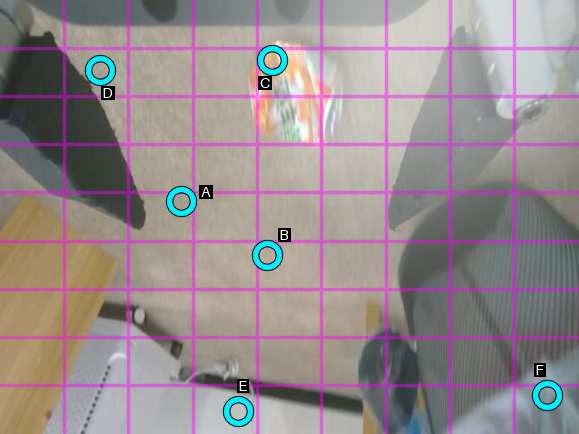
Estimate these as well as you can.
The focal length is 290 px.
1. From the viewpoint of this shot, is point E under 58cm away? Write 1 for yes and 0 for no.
0
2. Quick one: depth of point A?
About 54.2cm from the camera.
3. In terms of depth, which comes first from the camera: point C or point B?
Point C.
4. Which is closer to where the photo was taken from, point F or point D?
Point F is closest.
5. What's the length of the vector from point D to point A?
Roughly 20.6cm in a straight line.
